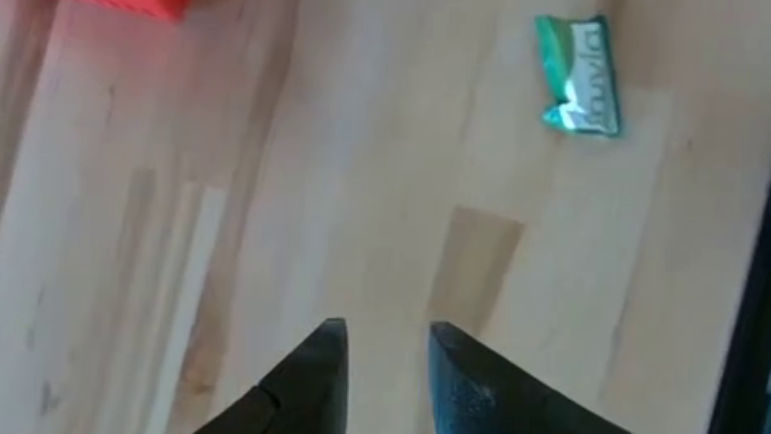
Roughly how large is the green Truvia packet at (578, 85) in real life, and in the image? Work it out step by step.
Physical size: about 4.7 cm
Endpoints: (573, 20), (583, 132)
Size in the image = sqrt((583 - 573)^2 + (132 - 20)^2) = 112 px
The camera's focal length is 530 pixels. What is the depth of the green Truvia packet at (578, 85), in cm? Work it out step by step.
Depth = focal length * physical size / size in the image = 530 * 4.7 / 112 = 22.2 cm
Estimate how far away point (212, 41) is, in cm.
21.9
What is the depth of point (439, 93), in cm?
22.2
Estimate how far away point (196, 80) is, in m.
0.219
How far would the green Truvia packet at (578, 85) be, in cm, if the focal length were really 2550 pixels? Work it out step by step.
Depth = focal length * physical size / size in the image = 2550 * 4.7 / 112 = 107.0 cm
